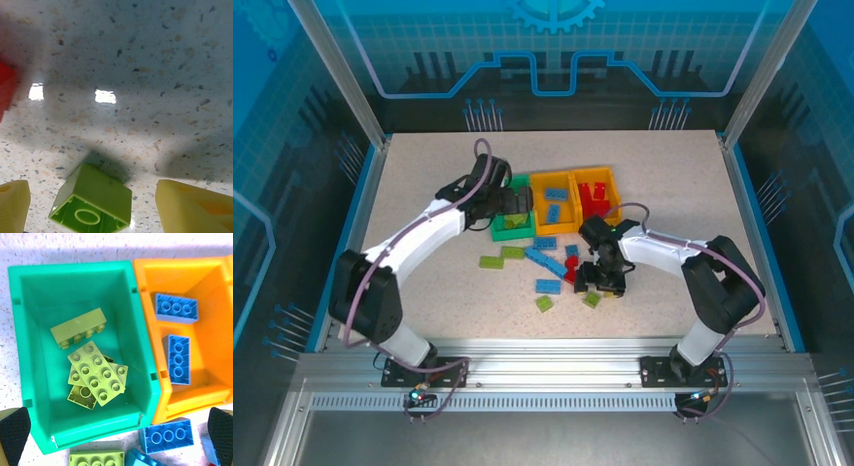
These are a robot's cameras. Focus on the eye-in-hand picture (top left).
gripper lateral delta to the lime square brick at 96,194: 2 millimetres to the right
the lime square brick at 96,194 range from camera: 90 millimetres
